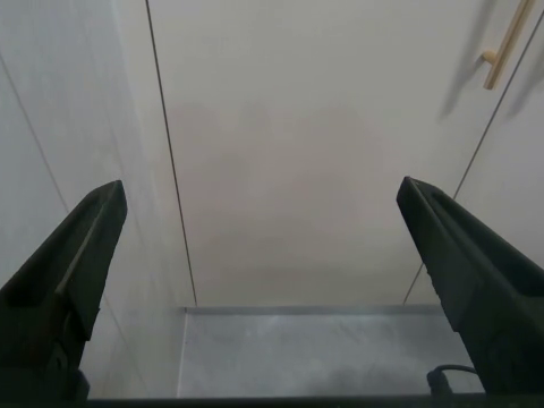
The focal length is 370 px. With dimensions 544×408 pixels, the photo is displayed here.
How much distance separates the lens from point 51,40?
0.717ft

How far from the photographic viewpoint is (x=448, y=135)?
492mm

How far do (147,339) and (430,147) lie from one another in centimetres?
44.4

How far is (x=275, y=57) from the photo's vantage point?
1.315 ft

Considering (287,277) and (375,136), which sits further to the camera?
(287,277)

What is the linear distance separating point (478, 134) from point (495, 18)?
144 mm

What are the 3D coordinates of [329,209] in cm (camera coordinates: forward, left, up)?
(56.1, -8.4, -0.8)

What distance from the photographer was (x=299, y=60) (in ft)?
1.332

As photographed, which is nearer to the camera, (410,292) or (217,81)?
(217,81)

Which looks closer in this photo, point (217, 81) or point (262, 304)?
point (217, 81)

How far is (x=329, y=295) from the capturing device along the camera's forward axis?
2.365 feet

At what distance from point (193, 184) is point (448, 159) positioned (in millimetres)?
350

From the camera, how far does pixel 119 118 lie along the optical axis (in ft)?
1.164

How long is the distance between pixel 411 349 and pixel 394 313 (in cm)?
8.0

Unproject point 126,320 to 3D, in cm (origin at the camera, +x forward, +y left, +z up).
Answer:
(36.5, 15.1, -12.1)

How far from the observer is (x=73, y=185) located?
0.247 meters

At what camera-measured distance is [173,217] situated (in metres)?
0.541
